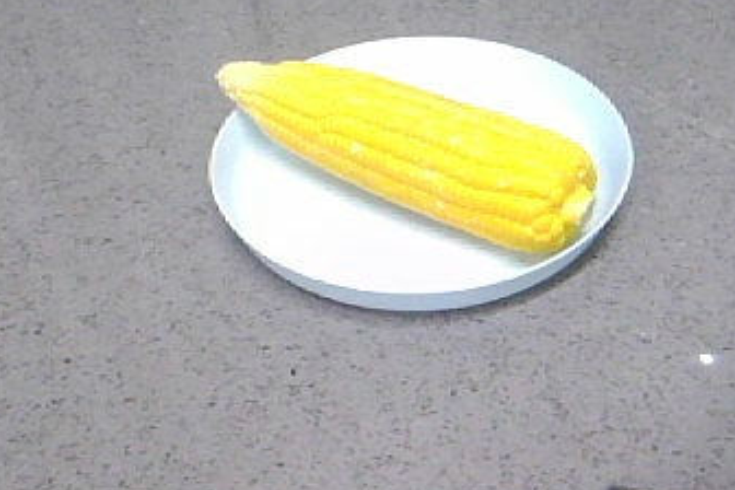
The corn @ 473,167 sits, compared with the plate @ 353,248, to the right in the photo.
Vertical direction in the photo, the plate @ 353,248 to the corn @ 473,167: up.
